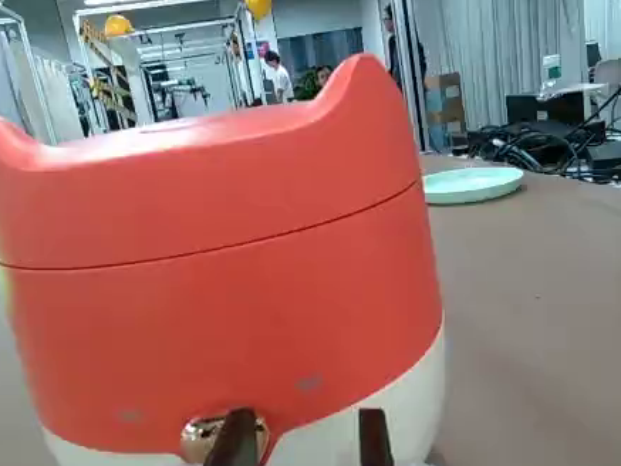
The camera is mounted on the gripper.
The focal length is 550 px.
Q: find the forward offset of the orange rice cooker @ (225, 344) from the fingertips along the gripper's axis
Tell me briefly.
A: Around 14mm forward.
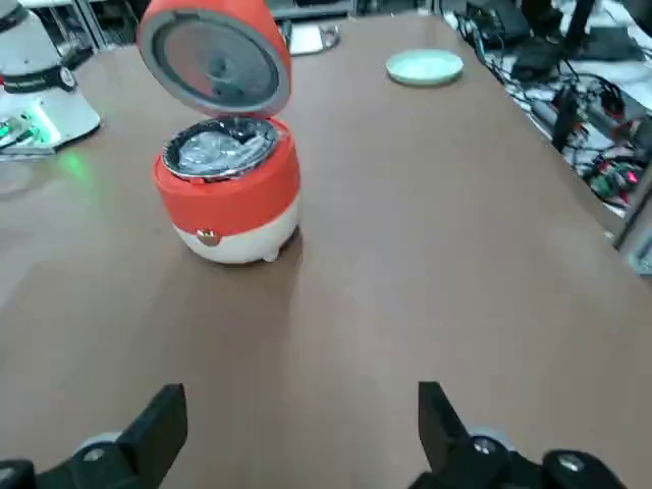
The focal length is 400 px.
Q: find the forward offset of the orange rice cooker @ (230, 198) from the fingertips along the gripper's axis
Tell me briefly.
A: Around 292mm forward.
